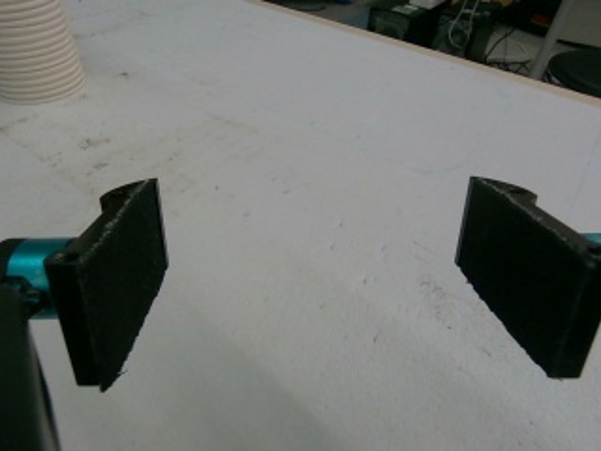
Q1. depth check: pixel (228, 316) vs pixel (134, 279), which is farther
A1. pixel (228, 316)

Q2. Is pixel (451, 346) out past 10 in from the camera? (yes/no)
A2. no

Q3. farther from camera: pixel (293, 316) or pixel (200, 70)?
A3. pixel (200, 70)

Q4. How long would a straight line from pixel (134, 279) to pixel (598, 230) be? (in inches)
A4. 10.8 in

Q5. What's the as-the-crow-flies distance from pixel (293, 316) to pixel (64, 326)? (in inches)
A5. 5.2 in

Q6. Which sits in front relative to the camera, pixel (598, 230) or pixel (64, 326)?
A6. pixel (64, 326)

